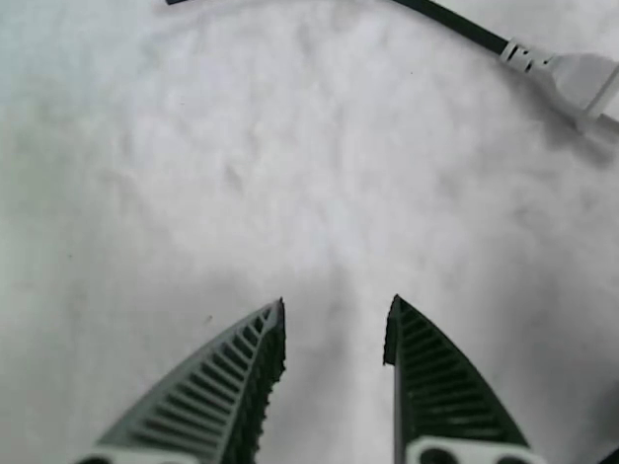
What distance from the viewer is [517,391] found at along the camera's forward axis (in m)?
0.125

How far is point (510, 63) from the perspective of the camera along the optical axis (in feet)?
0.441

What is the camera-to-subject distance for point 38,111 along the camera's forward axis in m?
0.138

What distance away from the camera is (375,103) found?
135 millimetres

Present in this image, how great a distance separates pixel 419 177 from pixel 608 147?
5.6 cm

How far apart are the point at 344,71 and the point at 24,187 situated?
10.3cm

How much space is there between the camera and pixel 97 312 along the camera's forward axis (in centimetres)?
12.9

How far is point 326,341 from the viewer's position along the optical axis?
0.127 metres

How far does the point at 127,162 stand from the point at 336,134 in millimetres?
63

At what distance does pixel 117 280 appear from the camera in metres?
0.130

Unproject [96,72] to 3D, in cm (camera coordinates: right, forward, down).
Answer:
(-6.6, 13.9, -5.0)

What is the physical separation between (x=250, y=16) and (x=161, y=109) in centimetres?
4.0

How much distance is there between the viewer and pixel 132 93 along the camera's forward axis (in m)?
0.138

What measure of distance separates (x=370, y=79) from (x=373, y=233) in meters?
0.047

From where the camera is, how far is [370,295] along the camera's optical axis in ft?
0.422

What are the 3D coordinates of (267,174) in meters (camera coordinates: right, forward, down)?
(-0.013, 0.133, -0.017)

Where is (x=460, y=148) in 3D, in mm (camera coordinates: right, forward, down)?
(44, 133, -25)

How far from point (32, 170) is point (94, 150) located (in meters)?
0.020
